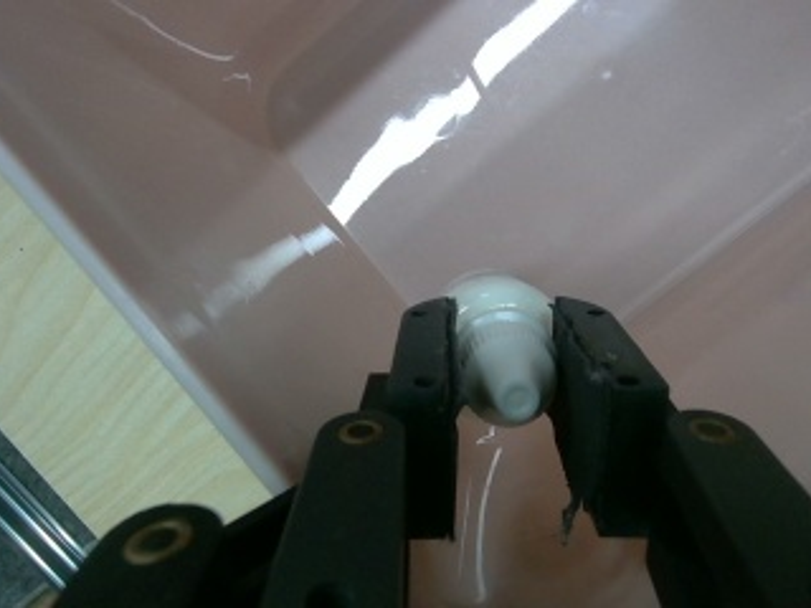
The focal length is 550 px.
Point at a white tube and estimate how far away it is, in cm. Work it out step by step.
Location: (500, 343)
Edges: (461, 354), (554, 345)
Size in pixels = sqrt((554 - 461)^2 + (354 - 345)^2) = 93 px
True size ≈ 1.6 cm
Distance = focal length * true size / size in pixels = 550 * 1.6 / 93 = 9.5 cm
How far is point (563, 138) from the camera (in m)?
0.190
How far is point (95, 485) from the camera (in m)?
0.215
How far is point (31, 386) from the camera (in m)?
0.212
